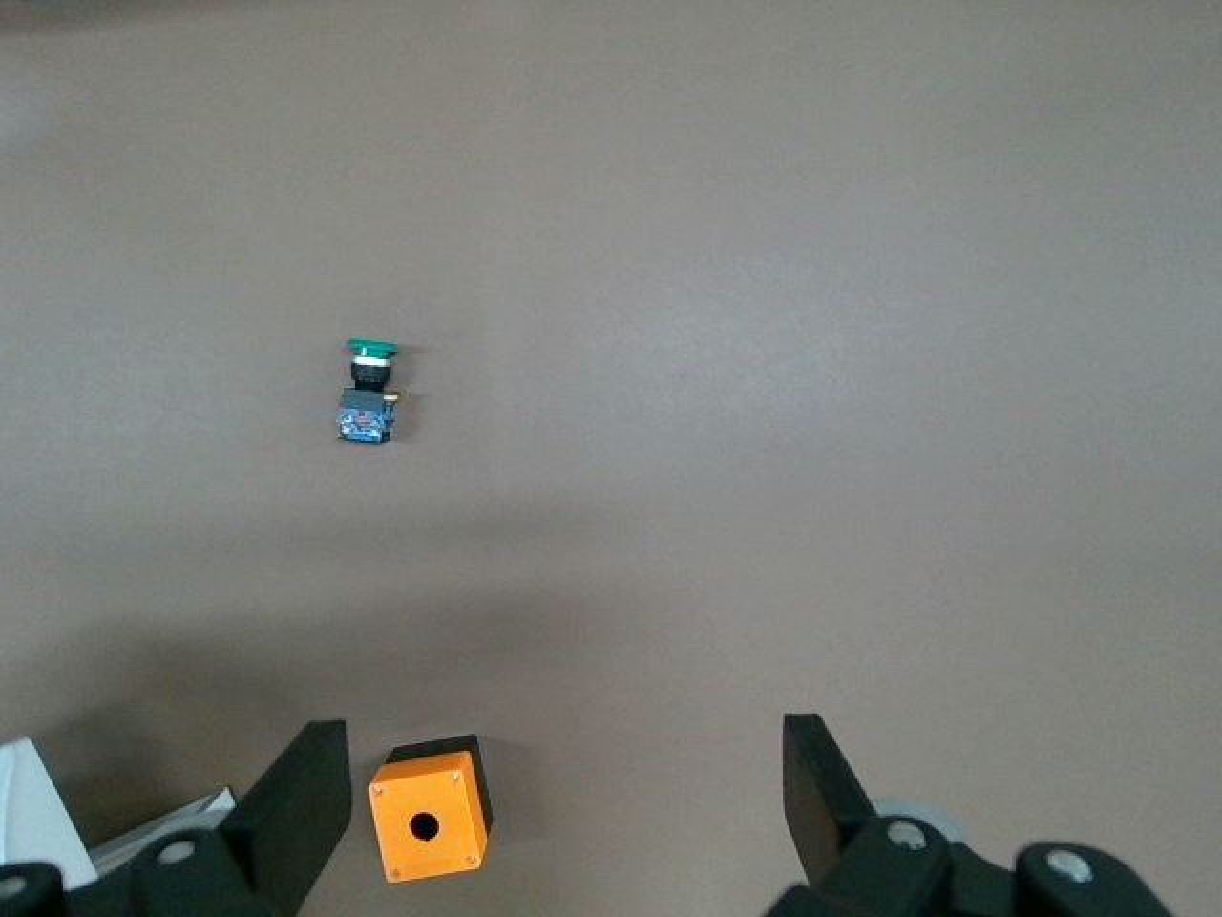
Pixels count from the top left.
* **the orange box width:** 88 mm
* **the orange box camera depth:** 548 mm
